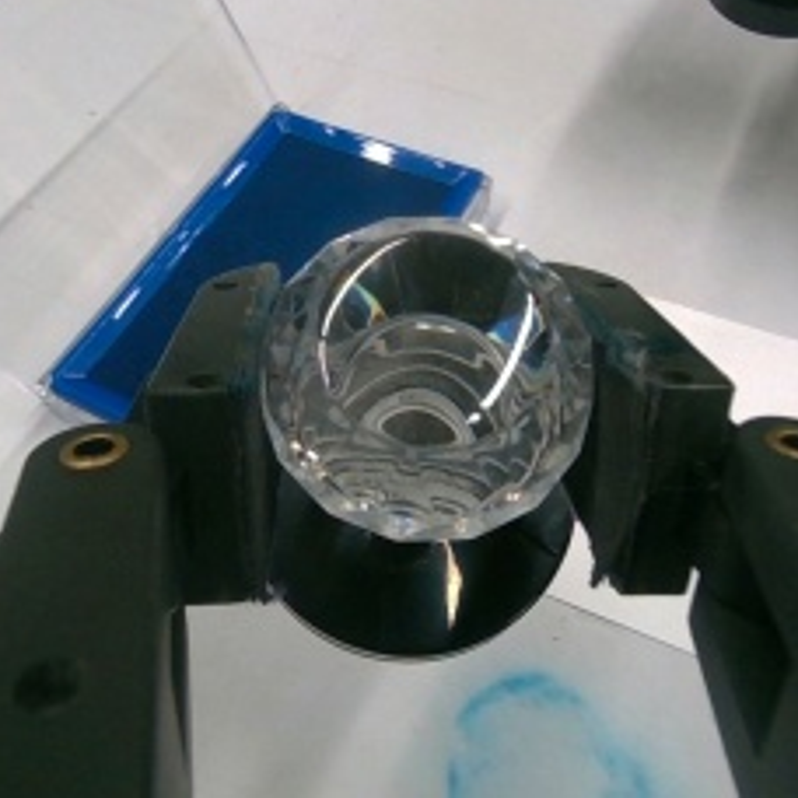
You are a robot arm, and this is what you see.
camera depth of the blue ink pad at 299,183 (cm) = 26.1
